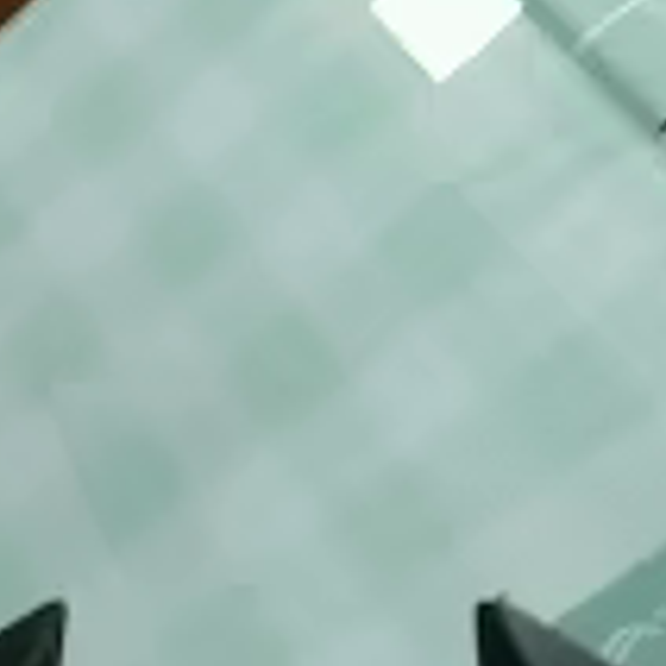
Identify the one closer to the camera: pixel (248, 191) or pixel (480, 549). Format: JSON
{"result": "pixel (480, 549)"}

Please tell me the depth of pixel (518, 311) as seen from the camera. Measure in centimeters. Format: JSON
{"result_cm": 52.8}

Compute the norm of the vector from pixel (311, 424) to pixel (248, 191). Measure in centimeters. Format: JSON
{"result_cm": 10.7}

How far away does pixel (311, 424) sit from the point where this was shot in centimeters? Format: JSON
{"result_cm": 54.5}

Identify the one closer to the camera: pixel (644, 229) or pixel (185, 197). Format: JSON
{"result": "pixel (644, 229)"}

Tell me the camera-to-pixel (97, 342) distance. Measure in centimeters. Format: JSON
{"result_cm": 59.4}

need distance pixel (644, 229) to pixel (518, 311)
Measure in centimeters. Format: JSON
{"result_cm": 5.3}

